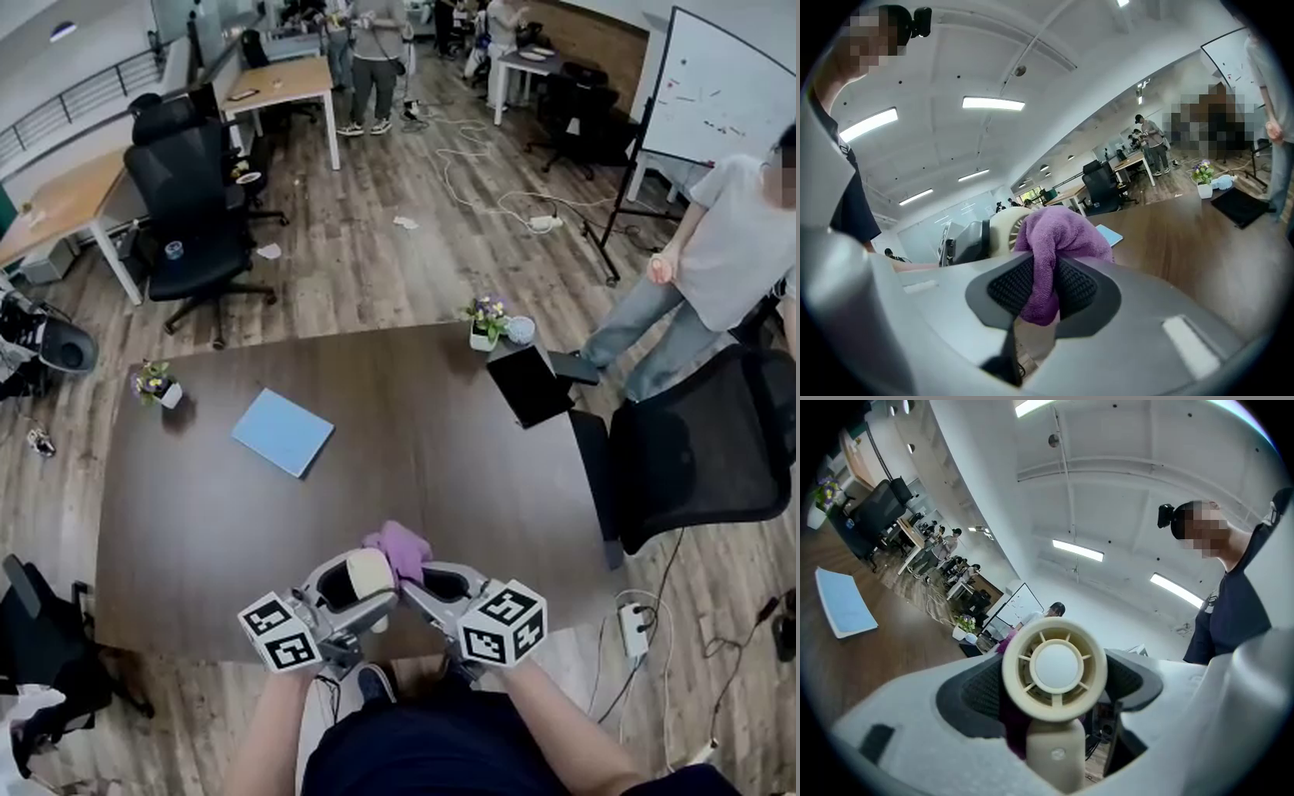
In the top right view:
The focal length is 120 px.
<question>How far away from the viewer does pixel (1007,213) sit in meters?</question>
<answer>0.13 m</answer>
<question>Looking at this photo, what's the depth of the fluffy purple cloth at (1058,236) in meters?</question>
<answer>0.10 m</answer>
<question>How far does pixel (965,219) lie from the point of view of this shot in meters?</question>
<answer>4.19 m</answer>
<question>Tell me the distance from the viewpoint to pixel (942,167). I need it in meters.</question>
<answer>3.45 m</answer>
